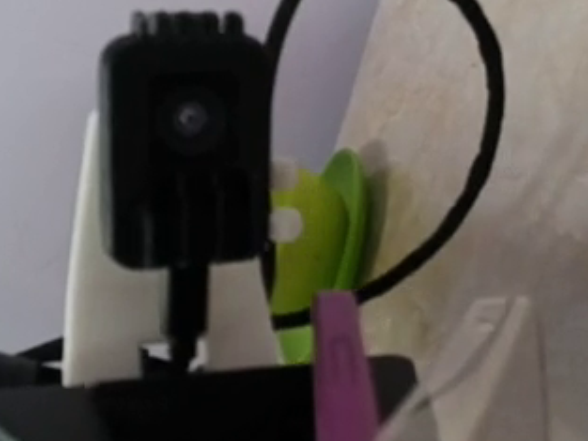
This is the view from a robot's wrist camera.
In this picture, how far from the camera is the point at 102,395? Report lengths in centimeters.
18.5 cm
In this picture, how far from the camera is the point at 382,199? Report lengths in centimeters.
59.3 cm
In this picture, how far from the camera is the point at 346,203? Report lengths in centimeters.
60.4 cm
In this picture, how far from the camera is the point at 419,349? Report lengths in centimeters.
46.4 cm
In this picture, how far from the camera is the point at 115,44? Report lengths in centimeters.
19.2 cm
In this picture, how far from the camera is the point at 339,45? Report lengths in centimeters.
78.0 cm
